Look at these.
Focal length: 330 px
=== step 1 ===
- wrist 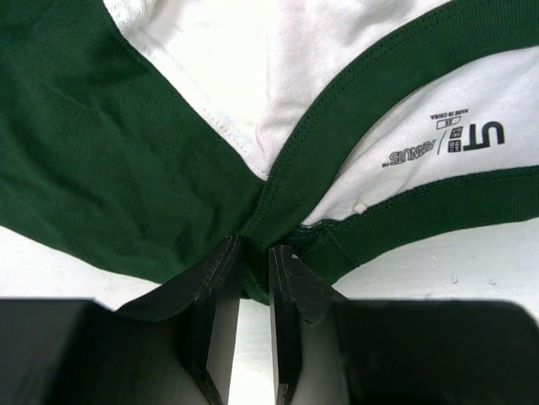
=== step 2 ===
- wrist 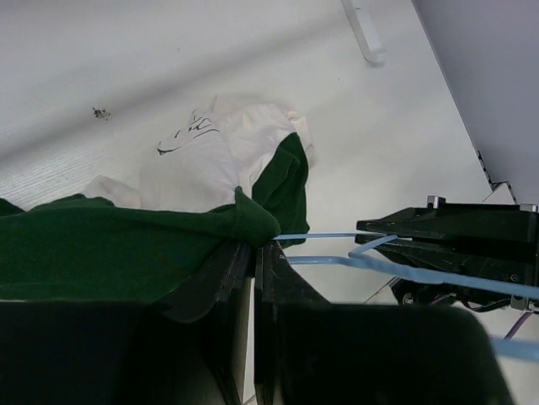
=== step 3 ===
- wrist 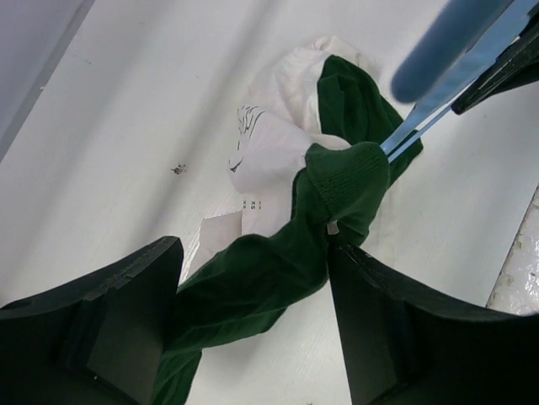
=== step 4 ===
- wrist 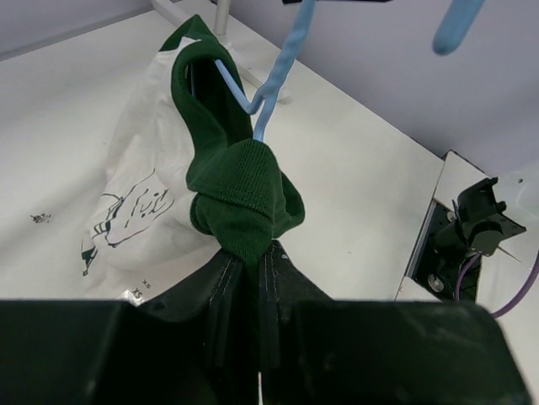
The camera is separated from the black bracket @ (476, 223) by 0.465 meters.
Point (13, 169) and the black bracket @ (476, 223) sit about 0.629 meters from each other.
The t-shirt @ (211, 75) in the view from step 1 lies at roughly 0.141 meters from the camera.
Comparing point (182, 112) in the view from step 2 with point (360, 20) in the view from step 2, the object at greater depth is point (360, 20) in the view from step 2.
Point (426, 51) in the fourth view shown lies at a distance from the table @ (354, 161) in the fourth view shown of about 0.273 meters.
